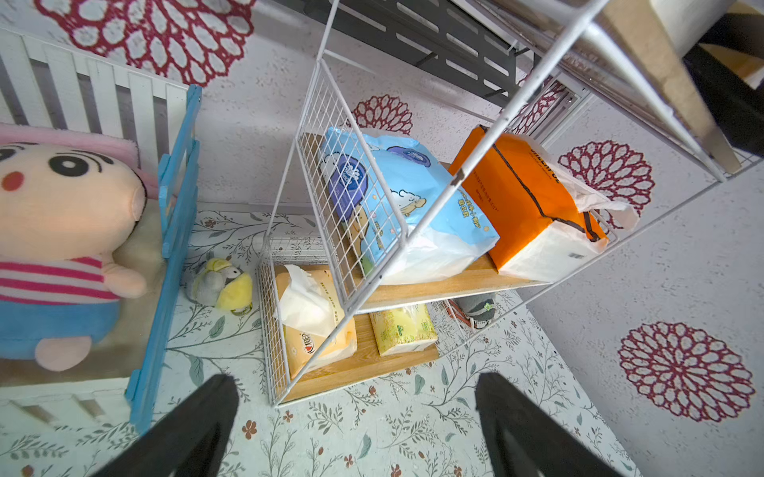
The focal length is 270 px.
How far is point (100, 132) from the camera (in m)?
0.311
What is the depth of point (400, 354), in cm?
44.7
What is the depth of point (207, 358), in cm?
33.7
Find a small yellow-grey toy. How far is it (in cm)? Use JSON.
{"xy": [219, 282], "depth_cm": 34.3}
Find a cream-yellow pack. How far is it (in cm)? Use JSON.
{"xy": [313, 326], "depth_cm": 34.7}
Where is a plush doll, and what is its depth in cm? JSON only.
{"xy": [62, 206], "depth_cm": 20.8}
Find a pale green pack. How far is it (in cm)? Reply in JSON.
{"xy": [400, 330], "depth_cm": 41.5}
